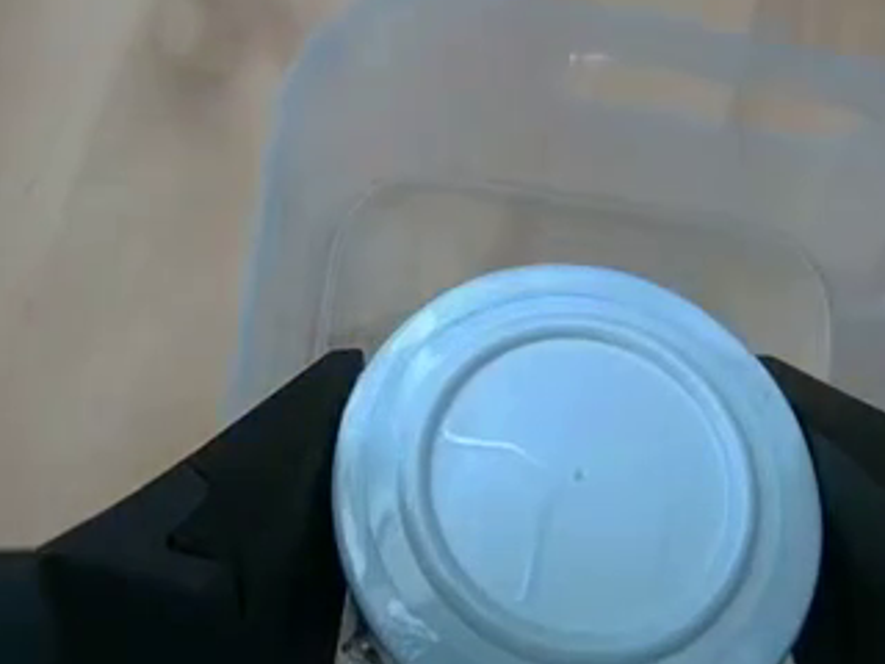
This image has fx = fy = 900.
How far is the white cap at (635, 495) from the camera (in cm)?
7.9
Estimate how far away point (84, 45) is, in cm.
20.4
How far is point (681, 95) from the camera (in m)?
0.220
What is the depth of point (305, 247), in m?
0.204
